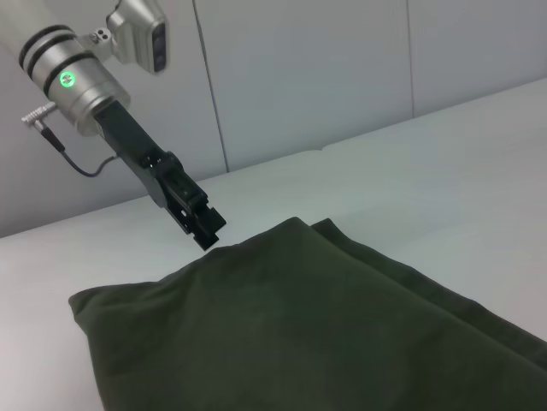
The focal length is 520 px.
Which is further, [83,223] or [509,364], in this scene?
[83,223]

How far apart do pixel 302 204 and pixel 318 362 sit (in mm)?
315

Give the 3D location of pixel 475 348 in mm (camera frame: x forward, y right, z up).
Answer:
(333, 125, -89)

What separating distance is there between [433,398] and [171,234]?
38.9 centimetres

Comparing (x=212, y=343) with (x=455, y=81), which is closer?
(x=212, y=343)

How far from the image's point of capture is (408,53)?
933 mm

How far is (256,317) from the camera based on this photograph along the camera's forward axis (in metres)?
0.402

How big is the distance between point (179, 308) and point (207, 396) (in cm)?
10.9

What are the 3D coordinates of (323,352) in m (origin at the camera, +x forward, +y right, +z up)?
(0.354, 0.031, -0.099)

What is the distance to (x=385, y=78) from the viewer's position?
926 mm

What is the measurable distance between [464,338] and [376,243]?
0.552ft

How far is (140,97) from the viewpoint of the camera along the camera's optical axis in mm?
760

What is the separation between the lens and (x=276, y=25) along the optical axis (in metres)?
0.816

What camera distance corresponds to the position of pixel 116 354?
1.267ft

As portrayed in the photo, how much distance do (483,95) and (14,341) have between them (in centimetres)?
92.3

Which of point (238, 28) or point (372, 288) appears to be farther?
point (238, 28)

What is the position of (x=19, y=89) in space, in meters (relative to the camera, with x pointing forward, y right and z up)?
(0.691, -0.342, 0.156)

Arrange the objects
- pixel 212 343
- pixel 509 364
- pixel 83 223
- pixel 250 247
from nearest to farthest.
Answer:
pixel 509 364, pixel 212 343, pixel 250 247, pixel 83 223

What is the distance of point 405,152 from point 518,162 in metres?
0.165

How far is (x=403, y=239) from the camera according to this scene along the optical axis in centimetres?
50.2

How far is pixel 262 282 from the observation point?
1.468 ft

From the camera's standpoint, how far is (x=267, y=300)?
42.2cm

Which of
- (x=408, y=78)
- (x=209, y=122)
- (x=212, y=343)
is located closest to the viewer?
(x=212, y=343)
